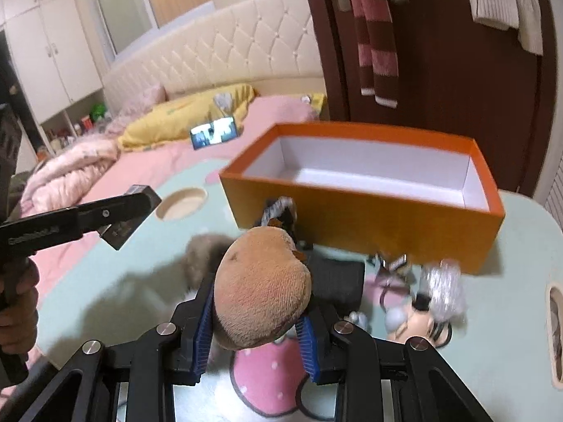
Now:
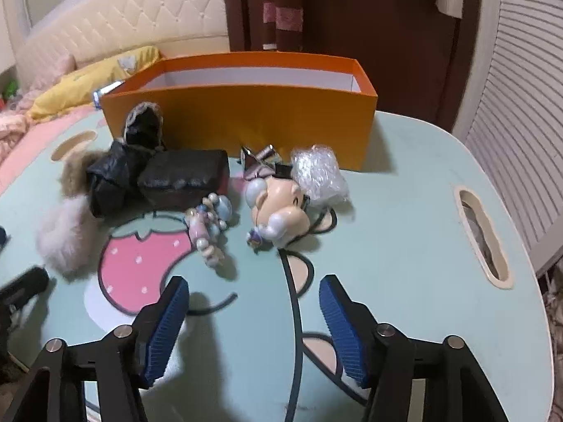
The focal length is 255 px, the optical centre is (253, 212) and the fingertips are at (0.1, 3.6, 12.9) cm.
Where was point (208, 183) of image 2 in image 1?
[352, 305]
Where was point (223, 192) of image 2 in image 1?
[361, 308]
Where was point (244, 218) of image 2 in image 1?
[375, 330]
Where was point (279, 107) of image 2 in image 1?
[414, 218]
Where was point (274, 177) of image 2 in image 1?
[414, 308]
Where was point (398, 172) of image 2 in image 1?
[506, 274]
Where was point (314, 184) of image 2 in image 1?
[442, 307]
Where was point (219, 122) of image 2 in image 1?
[351, 222]
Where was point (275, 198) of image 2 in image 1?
[413, 330]
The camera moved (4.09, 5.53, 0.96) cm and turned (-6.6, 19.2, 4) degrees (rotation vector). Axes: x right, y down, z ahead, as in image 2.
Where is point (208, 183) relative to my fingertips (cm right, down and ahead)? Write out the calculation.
Same point in image 1: (352, 305)
Lens distortion: too large to triangulate
Depth by eye ≈ 15.1 cm
Right of the camera = (x − centre x) × depth ÷ focal length = (208 − 253) × 15.1 ÷ 255 = -2.7 cm
Down from the camera = (y − centre y) × depth ÷ focal length = (183 − 212) × 15.1 ÷ 255 = -1.7 cm
Offset = (right, down, depth) − fingertips = (-2.7, -1.7, 15.1) − (0.1, 3.6, 12.9) = (-2.8, -5.3, 2.2) cm
Would the fingertips close on that exact spot? no
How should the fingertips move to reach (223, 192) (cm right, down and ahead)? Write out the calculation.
Same point in image 1: (361, 308)
Lens distortion: too large to triangulate
Depth by eye ≈ 16.4 cm
Right of the camera = (x − centre x) × depth ÷ focal length = (223 − 253) × 16.4 ÷ 255 = -1.9 cm
Down from the camera = (y − centre y) × depth ÷ focal length = (192 − 212) × 16.4 ÷ 255 = -1.3 cm
Offset = (right, down, depth) − fingertips = (-1.9, -1.3, 16.4) − (0.1, 3.6, 12.9) = (-2.0, -4.9, 3.5) cm
Would the fingertips close on that exact spot? no
